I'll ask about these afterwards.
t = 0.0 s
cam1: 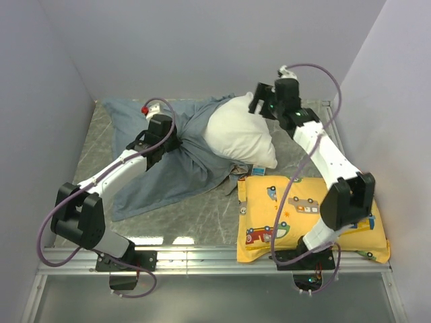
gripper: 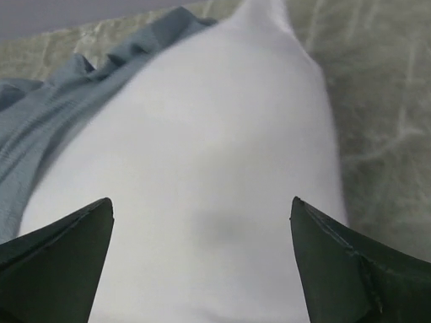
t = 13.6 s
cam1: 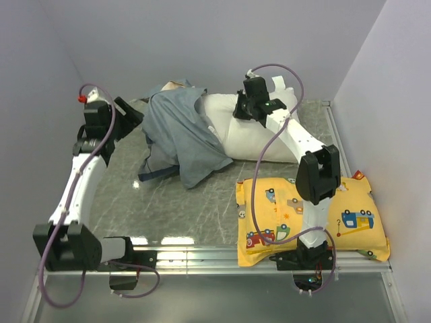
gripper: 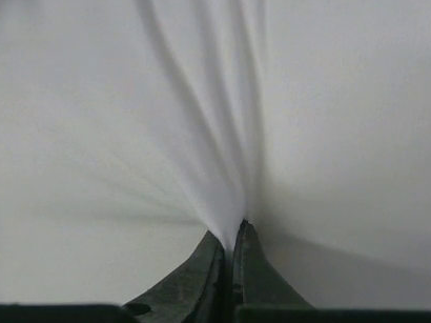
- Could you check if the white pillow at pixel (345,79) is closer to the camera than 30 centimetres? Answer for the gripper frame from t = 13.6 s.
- Yes
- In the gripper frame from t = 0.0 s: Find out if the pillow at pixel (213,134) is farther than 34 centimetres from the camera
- No
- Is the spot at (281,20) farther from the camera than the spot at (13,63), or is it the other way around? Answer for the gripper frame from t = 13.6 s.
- The spot at (13,63)
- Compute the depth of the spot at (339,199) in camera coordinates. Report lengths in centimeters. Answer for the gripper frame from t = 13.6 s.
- Approximately 13.5 centimetres
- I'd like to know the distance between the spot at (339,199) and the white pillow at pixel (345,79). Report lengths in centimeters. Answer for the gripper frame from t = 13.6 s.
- Approximately 3.9 centimetres
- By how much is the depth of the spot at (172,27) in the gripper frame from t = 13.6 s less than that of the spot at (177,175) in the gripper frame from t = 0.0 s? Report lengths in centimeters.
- 5.6 centimetres
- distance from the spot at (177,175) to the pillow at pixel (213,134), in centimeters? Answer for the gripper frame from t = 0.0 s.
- Approximately 3.6 centimetres
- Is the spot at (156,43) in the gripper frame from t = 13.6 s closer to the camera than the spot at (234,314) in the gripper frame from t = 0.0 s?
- Yes
